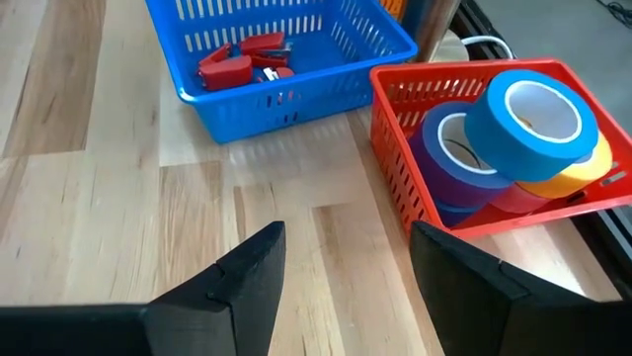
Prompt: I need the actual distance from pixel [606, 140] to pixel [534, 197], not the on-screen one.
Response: Straight line: 5.9 cm.

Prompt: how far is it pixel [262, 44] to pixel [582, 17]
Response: The distance is about 289.8 cm.

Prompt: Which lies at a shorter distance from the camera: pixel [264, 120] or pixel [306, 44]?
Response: Pretty sure it's pixel [264, 120].

